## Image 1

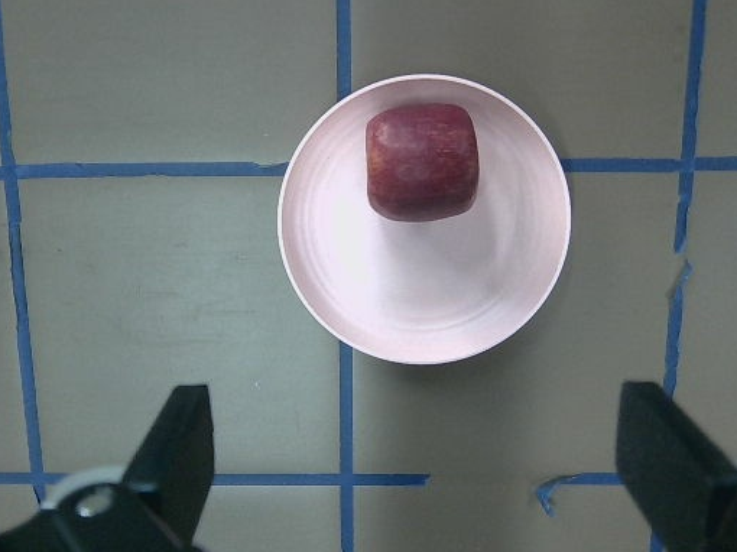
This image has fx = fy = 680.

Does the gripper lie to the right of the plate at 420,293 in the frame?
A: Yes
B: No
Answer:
B
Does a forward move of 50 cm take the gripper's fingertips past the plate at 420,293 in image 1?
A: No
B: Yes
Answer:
B
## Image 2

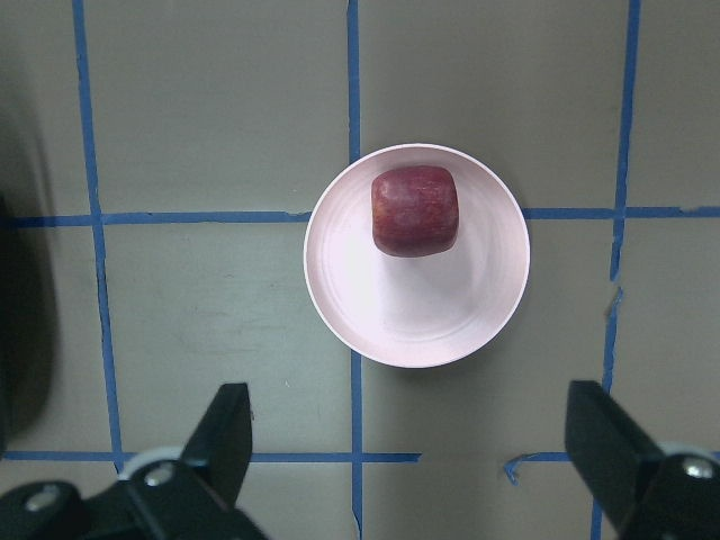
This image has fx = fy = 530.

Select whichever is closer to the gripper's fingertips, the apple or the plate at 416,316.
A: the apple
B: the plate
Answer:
A
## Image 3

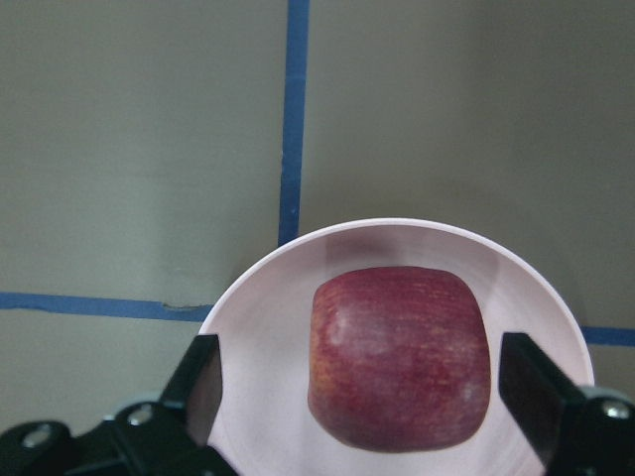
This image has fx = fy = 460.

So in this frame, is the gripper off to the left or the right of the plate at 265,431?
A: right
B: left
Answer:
A
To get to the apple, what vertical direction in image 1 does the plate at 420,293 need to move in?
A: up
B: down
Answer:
A
